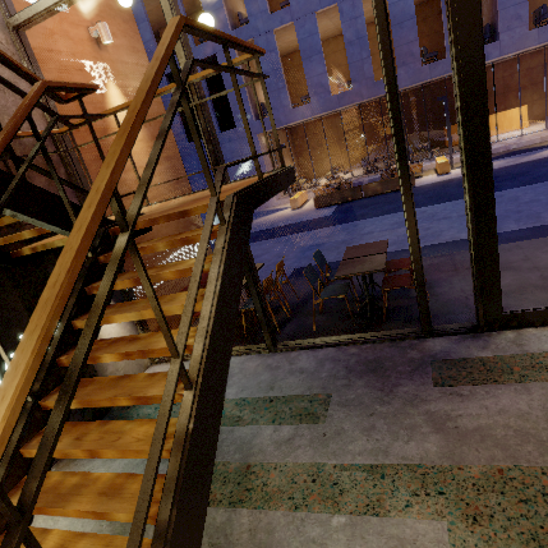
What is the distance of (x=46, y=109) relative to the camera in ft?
11.4

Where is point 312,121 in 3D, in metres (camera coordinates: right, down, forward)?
(2.41, -9.60, 27.38)

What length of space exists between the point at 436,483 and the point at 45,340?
282 centimetres

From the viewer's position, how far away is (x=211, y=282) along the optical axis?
8.35 ft

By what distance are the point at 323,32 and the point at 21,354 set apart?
26.1 metres

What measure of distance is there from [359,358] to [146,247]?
2883 millimetres

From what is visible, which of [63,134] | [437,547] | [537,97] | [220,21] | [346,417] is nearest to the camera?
[437,547]

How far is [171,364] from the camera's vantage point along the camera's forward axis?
2047 mm

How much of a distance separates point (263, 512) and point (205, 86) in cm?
2192

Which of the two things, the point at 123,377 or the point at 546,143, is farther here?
the point at 546,143

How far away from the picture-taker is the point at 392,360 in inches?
180

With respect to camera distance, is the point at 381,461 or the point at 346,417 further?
the point at 346,417

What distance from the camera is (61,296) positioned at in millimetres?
1423

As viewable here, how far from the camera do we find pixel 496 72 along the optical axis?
78.5 ft

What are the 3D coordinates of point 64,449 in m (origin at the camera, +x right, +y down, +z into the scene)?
(-1.20, 1.00, 2.22)

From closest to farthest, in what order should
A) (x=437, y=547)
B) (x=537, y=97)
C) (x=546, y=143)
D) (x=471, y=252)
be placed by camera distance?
(x=437, y=547) → (x=471, y=252) → (x=546, y=143) → (x=537, y=97)

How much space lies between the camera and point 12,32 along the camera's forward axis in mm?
4945

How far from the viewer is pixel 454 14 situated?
149 inches

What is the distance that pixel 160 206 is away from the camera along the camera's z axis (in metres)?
4.43

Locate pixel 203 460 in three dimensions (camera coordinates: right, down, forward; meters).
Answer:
(-0.37, 0.98, 2.04)

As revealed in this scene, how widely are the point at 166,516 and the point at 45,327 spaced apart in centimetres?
104

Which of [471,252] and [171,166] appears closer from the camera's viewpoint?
[471,252]

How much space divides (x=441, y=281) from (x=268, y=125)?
17.0 metres
